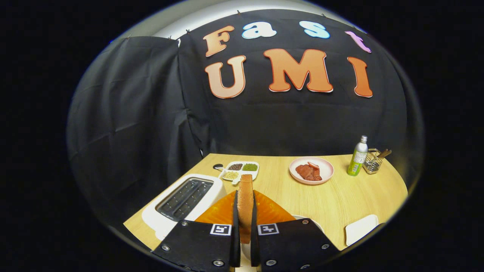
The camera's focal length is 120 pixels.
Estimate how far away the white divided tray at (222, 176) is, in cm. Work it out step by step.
Physical span ~ 16.7 cm
Edge pixels: (222, 171), (258, 171)
Span in the image = 258 - 222 = 36 px
Depth = focal length * physical span / span in the image = 120 * 16.7 / 36 = 55.7 cm
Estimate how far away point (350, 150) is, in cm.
59.3
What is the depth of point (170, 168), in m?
0.83
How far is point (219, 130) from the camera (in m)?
0.95
